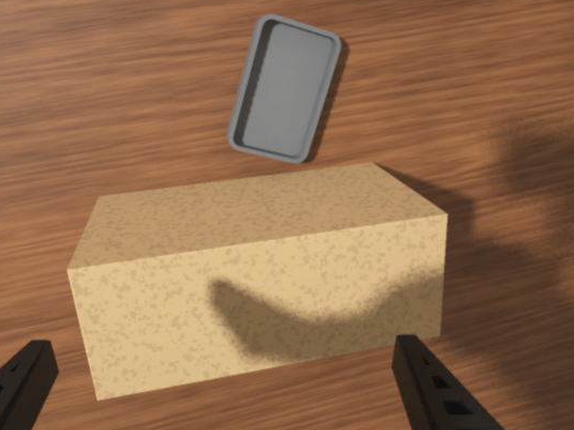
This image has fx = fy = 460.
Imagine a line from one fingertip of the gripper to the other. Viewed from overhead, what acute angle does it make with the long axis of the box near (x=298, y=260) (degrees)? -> about 3°
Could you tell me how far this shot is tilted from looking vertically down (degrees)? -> about 26°
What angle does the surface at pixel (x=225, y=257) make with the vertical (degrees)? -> about 90°
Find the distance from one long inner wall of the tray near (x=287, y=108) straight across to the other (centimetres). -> about 4.1 centimetres
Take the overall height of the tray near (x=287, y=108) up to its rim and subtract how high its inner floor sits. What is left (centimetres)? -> about 0.8 centimetres
